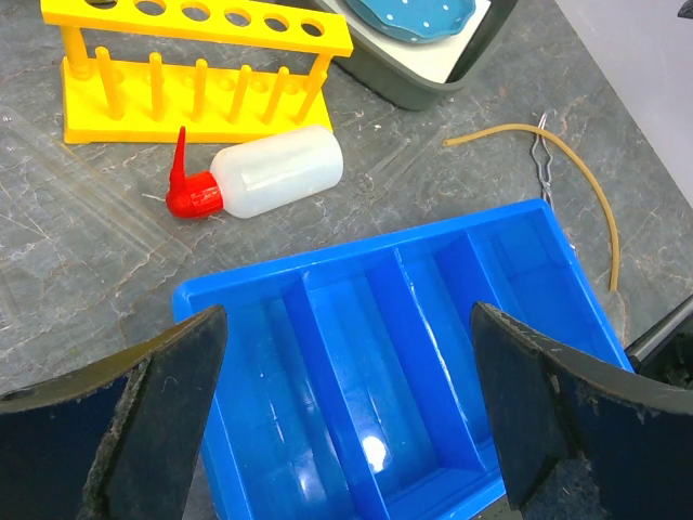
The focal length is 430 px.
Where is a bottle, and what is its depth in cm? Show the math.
Location: (253, 178)
Endpoints: (170, 173), (342, 171)
Size in pixels = sqrt((342 - 170)^2 + (173 - 171)^2) = 172 px
True size: about 14.5 cm
Depth = focal length * true size / size in pixels = 430 * 14.5 / 172 = 36.2 cm
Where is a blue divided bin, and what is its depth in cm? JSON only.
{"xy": [348, 414], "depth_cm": 28.9}
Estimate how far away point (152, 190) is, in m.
0.353
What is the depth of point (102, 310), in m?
0.308
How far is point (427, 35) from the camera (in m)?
0.488
